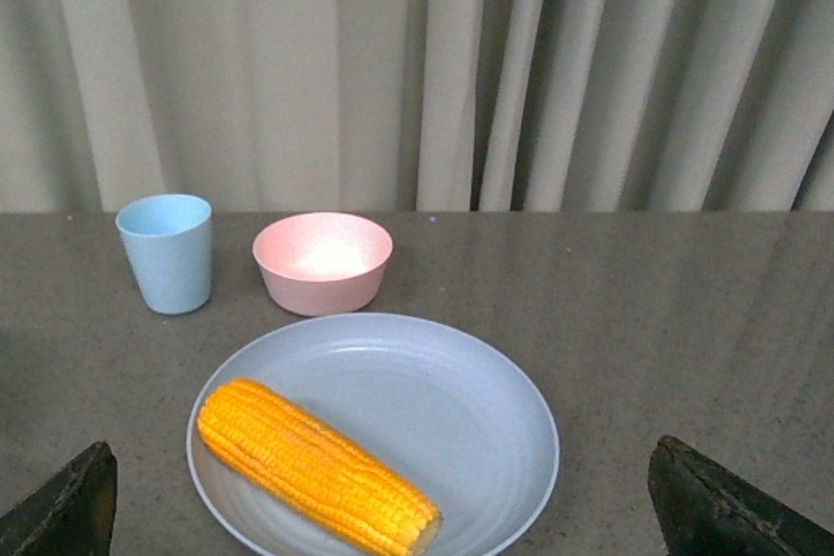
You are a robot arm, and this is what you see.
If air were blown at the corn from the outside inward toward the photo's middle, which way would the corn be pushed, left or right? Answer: right
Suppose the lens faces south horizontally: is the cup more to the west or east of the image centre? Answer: east
